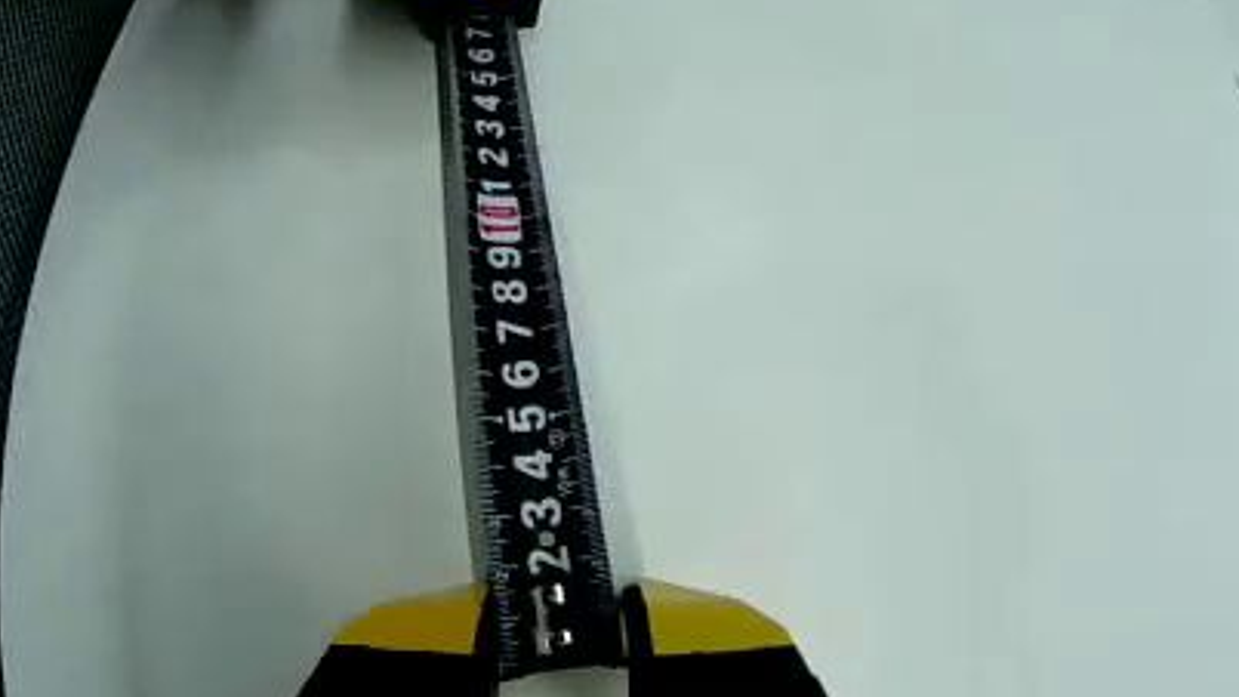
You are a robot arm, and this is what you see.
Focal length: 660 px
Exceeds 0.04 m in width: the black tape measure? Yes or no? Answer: no
